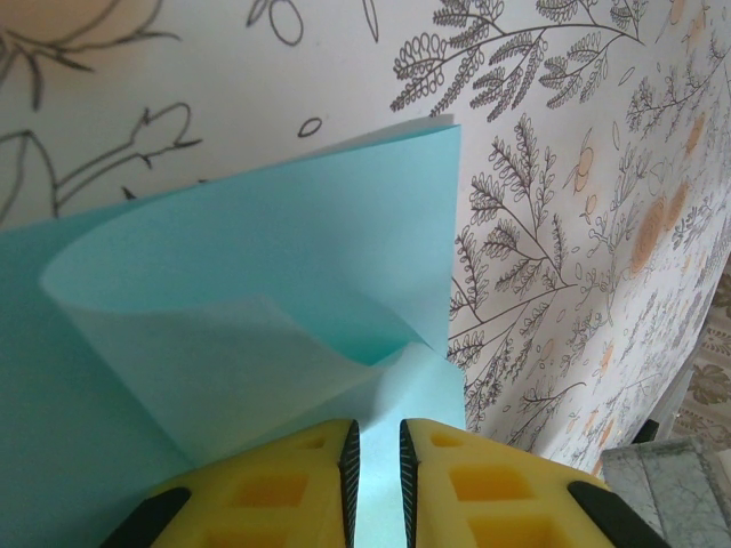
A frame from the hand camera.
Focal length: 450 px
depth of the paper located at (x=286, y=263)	6.8 cm
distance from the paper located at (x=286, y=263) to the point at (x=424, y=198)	3.2 cm
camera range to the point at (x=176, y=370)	6.1 cm
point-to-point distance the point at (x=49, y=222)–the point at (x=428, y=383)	8.6 cm
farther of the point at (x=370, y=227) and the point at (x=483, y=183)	the point at (x=483, y=183)
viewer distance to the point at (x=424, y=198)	8.6 cm
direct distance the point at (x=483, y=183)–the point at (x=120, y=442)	8.3 cm
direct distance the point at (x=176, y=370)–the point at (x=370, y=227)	3.8 cm
